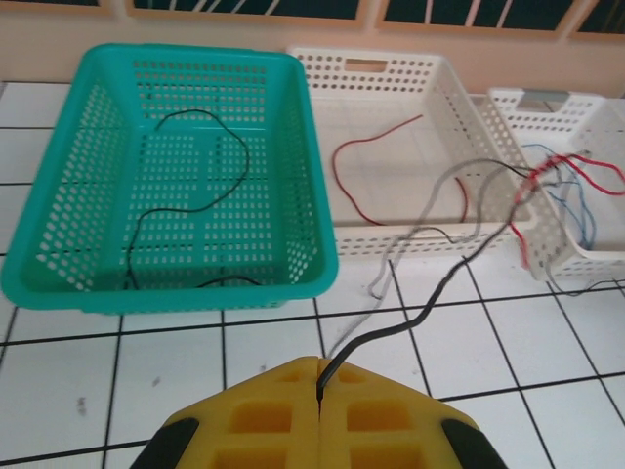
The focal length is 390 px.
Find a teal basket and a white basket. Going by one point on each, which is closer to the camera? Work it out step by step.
Teal basket: at (111, 166), depth: about 45.9 cm
White basket: at (365, 92), depth: about 62.8 cm
Compare the depths: 45.9 < 62.8
Answer: teal basket
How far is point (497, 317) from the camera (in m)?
0.44
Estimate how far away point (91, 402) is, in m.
0.34
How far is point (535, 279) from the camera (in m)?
0.48
